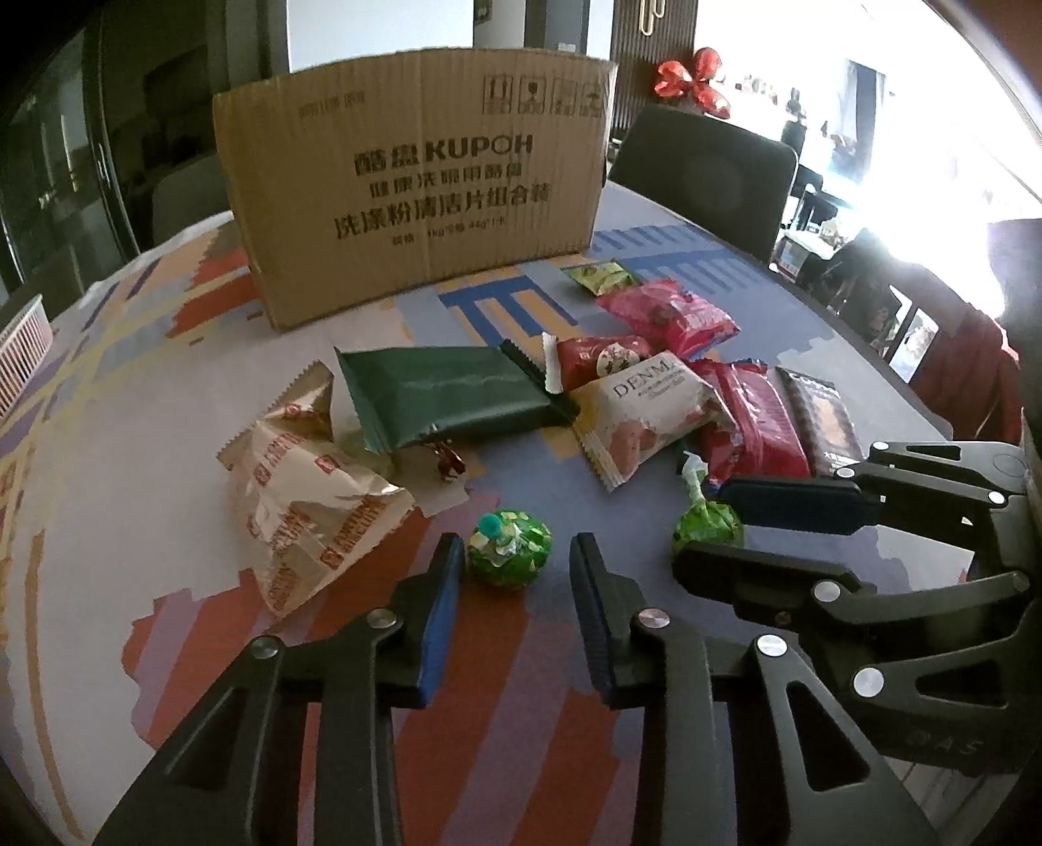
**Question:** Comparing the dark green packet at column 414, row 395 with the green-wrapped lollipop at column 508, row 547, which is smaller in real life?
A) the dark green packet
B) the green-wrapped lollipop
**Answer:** B) the green-wrapped lollipop

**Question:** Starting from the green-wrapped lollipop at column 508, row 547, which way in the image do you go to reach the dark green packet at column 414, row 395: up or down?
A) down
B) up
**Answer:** B) up

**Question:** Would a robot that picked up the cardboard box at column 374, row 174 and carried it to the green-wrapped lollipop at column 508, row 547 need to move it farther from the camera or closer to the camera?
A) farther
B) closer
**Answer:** B) closer

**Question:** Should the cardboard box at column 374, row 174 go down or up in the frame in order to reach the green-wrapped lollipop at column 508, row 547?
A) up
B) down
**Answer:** B) down

